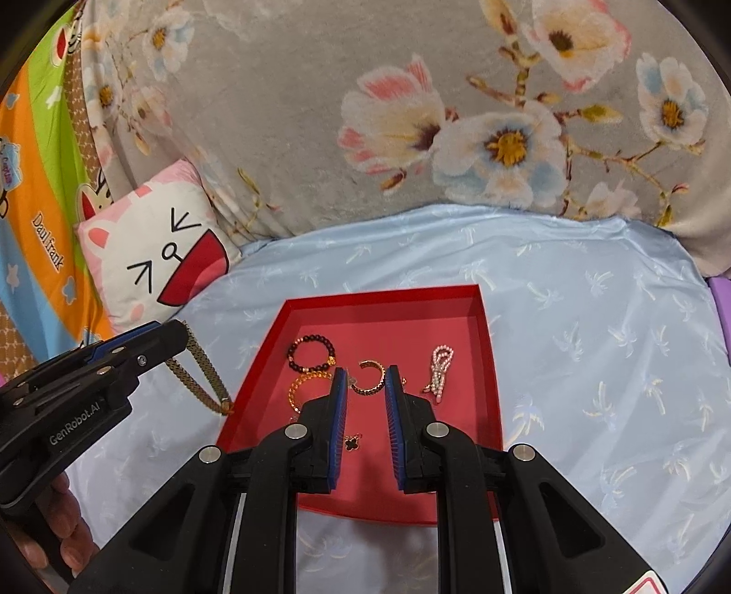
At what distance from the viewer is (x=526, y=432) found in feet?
0.68

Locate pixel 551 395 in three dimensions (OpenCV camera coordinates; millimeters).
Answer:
(177, 85, 221)

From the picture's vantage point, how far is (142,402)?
0.33 metres

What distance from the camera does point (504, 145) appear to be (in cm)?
32.9

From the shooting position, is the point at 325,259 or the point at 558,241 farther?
the point at 325,259

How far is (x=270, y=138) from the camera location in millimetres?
412

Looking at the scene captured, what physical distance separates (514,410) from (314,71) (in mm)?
493

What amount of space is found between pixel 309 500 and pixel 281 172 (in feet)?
1.67

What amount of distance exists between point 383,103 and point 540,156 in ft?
0.80

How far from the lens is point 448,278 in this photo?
360 mm

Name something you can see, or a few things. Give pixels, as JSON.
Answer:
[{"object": "open gold bangle", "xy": [368, 377]}]

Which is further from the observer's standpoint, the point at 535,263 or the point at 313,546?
the point at 535,263

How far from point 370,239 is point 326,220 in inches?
4.86

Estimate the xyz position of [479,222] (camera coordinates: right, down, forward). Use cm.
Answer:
(17.7, -13.5, 41.1)

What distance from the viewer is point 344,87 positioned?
12.49 inches

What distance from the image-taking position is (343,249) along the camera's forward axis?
48.1 centimetres

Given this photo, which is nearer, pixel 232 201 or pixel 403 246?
pixel 403 246

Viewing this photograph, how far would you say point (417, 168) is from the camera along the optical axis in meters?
0.41
